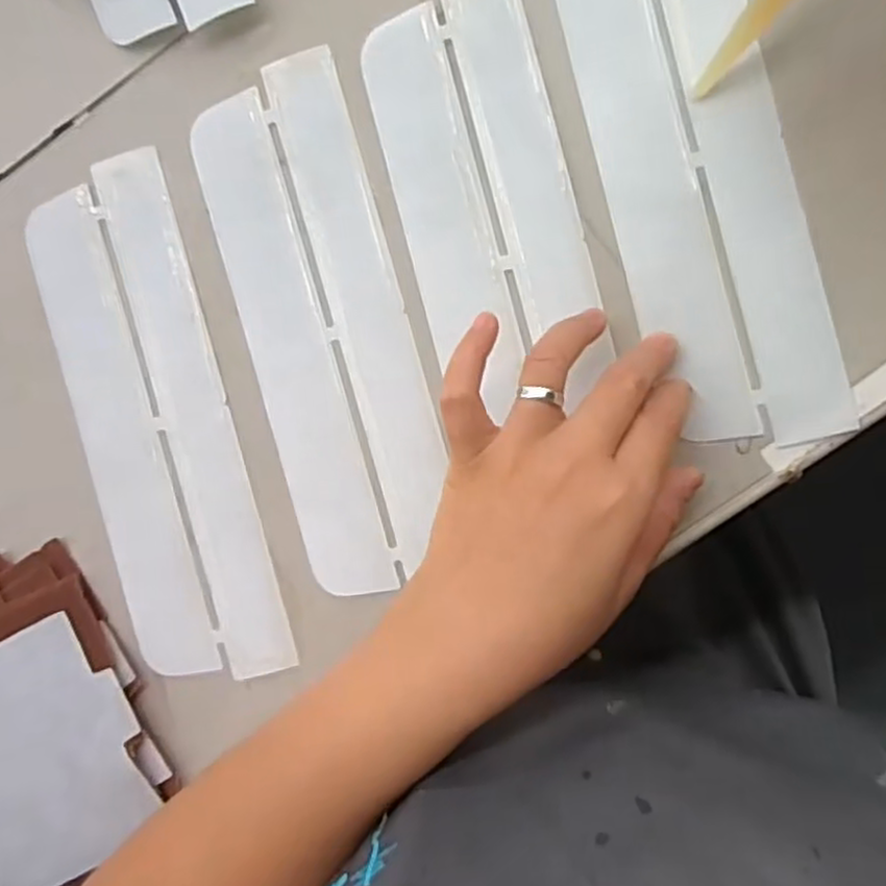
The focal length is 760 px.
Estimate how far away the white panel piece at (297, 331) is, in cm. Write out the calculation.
Endpoints: (262, 68), (407, 576)
Real size ≈ 22.0 cm
Size in the image = √((407 − 262)² + (576 − 68)²) = 528 px
Depth = focal length × real size ÷ size in the image = 760 × 22.0 ÷ 528 = 31.7 cm
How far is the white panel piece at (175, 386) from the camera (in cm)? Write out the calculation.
Endpoints: (94, 165), (240, 681)
Real size ≈ 23.2 cm
Size in the image = √((240 − 94)² + (681 − 165)²) = 536 px
Depth = focal length × real size ÷ size in the image = 760 × 23.2 ÷ 536 = 32.9 cm
